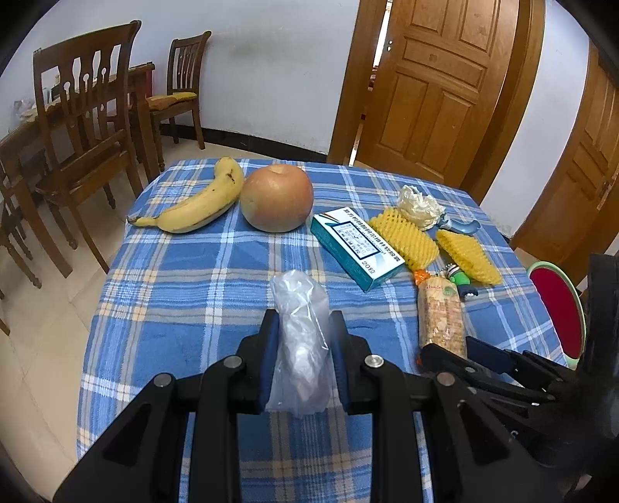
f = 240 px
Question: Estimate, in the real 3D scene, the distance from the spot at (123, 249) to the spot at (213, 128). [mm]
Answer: 1737 mm

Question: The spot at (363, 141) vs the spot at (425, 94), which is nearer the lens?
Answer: the spot at (425, 94)

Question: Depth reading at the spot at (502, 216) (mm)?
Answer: 1105 mm

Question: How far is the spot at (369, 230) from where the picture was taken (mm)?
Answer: 237 mm

